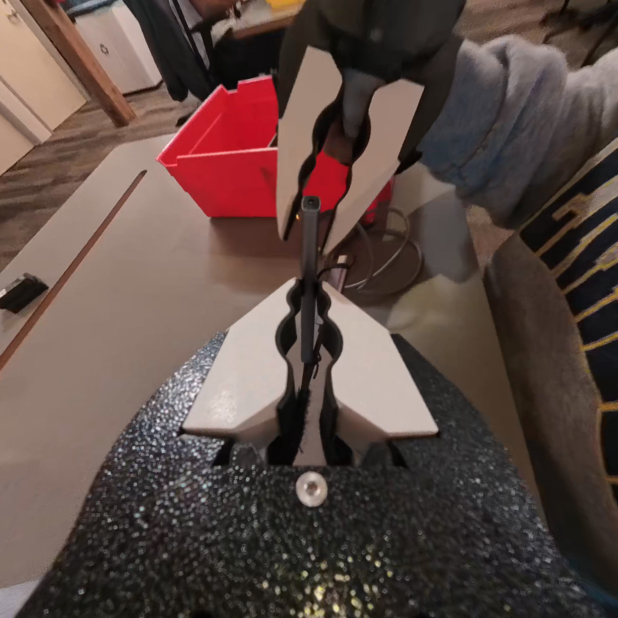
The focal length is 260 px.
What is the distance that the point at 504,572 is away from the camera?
0.040 meters

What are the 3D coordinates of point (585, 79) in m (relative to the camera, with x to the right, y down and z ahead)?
(0.225, -0.187, 0.211)

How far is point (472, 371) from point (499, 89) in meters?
0.222

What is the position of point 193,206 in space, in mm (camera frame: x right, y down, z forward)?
(-199, -176, 448)

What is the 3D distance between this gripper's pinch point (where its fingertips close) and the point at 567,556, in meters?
0.236

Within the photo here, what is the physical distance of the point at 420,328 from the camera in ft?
0.822

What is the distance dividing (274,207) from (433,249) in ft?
0.702

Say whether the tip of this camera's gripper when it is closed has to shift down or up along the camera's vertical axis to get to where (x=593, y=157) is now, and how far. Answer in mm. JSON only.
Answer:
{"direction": "up", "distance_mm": 101}

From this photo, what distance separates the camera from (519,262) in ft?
0.818

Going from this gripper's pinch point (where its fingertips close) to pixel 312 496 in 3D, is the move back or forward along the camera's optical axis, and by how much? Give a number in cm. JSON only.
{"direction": "back", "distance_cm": 9.8}

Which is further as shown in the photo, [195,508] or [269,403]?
[269,403]

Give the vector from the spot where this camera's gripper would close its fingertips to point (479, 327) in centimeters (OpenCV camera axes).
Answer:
(15.6, 3.3, 8.6)

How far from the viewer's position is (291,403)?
77mm

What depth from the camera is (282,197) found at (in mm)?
148

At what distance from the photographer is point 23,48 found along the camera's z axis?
121.33 inches

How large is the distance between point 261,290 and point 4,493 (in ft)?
1.038

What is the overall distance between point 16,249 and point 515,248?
2973 mm

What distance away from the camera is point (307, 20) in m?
0.141

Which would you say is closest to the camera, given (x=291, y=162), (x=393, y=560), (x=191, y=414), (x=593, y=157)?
(x=393, y=560)

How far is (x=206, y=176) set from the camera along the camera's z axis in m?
0.336

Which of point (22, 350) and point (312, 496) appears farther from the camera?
point (22, 350)

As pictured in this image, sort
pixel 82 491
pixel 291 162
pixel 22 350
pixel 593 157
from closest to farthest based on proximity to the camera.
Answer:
pixel 291 162
pixel 593 157
pixel 82 491
pixel 22 350

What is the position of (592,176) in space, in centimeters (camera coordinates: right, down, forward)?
(20.9, -9.8, 19.1)

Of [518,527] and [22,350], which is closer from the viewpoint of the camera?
[518,527]

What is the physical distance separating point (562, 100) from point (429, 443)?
29.7cm

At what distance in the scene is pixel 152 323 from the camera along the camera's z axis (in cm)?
32.7

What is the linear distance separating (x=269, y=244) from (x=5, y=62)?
4.968 metres
